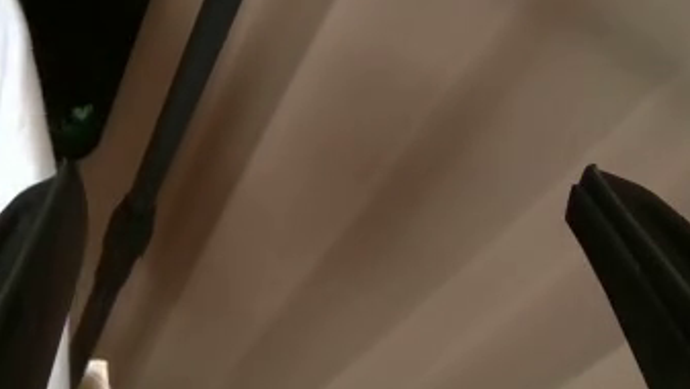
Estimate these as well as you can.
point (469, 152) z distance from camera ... 24.0 inches
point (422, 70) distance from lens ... 23.2 inches
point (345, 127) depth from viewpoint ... 26.1 inches
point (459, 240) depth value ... 26.0 inches
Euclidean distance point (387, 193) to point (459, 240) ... 3.3 inches
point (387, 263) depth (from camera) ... 28.2 inches
